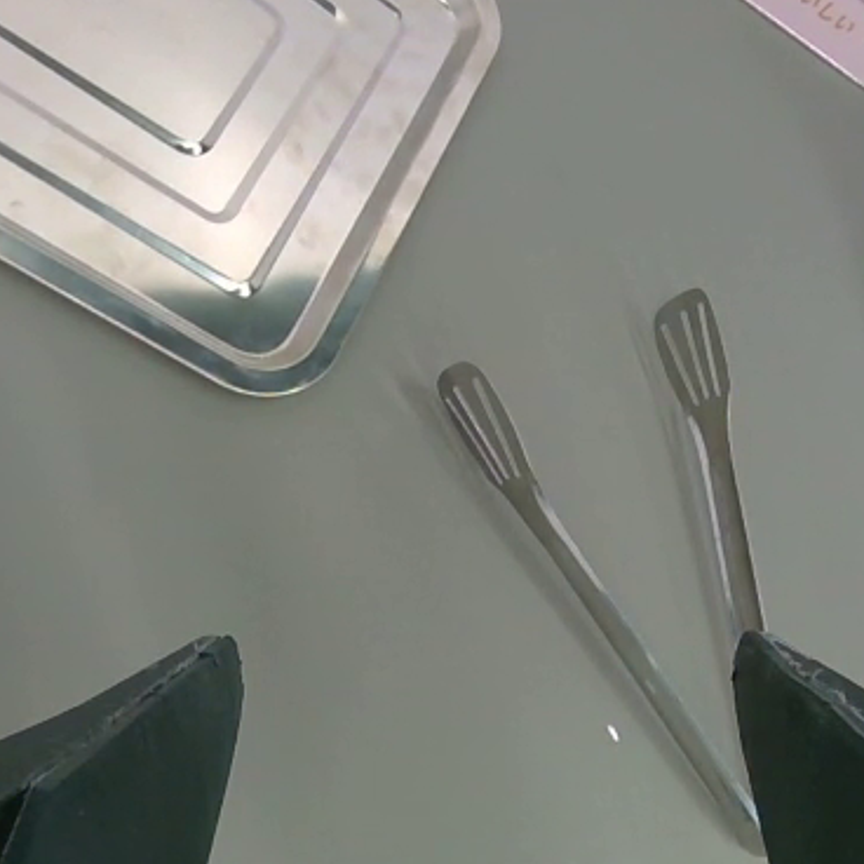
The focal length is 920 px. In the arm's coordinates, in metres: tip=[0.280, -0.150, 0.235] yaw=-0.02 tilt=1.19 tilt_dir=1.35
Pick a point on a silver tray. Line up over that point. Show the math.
Silver tray: at (198, 151)
Where the gripper would land: (237, 732)
Gap right in the image ~ -0.035 m
Gap up in the image ~ 0.233 m
Image right, in the arm's axes = (cos(yaw), sin(yaw)) = (cos(-0.02), sin(-0.02)) = (1.000, -0.020)
Image up, in the arm's axes = (-sin(yaw), cos(yaw)) = (0.020, 1.000)
Move = gap right * image right + gap up * image up = -0.035 * (1.000, -0.020) + 0.233 * (0.020, 1.000) = (-0.030, 0.234) m
Goal = tip + move = (0.280, -0.150) + (-0.030, 0.234) = (0.250, 0.084) m
Length of the move = sqrt((-0.030)**2 + 0.234**2) = 0.236 m
Lined up already (within 0.02 m)? 0.236 >= 0.02, so no
